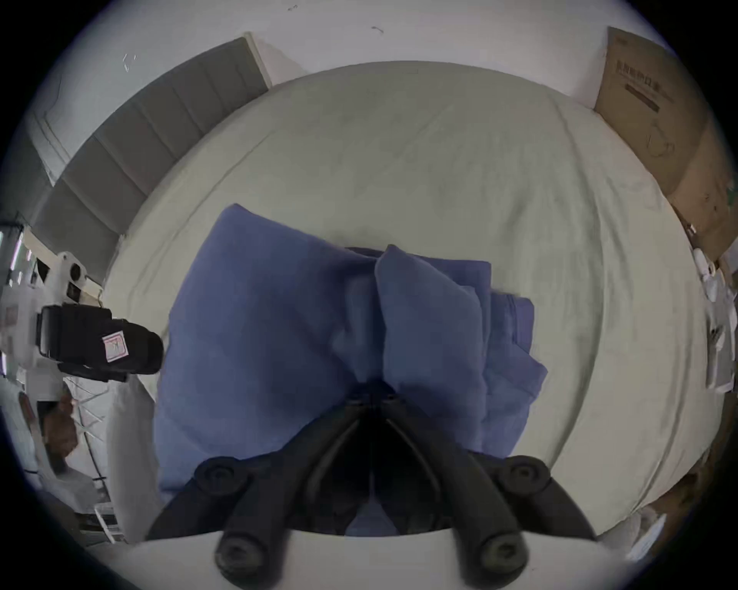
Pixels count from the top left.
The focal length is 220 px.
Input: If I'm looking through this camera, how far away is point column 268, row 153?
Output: 10.2 inches from the camera.
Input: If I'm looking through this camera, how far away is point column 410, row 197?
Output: 6.8 inches from the camera.
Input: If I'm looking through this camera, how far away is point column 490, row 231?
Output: 5.8 inches from the camera.
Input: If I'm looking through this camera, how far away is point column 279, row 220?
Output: 7.4 inches from the camera.
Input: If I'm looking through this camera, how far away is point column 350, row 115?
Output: 10.5 inches from the camera.
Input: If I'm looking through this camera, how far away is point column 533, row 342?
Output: 4.4 inches from the camera.
